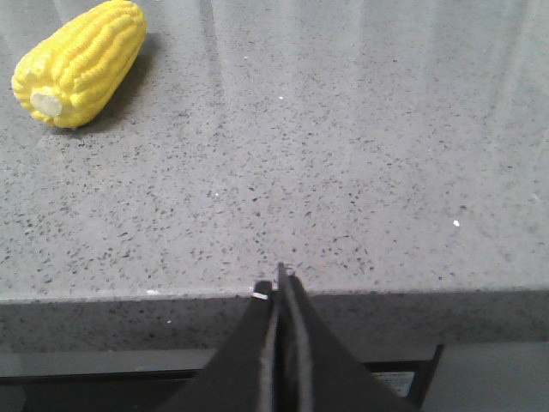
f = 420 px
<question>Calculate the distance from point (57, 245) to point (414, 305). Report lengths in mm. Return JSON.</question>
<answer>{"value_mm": 154}</answer>
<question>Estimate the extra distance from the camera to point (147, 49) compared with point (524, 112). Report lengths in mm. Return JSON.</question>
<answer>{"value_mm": 114}</answer>
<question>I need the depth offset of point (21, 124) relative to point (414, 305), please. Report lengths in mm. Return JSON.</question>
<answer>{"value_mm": 112}</answer>
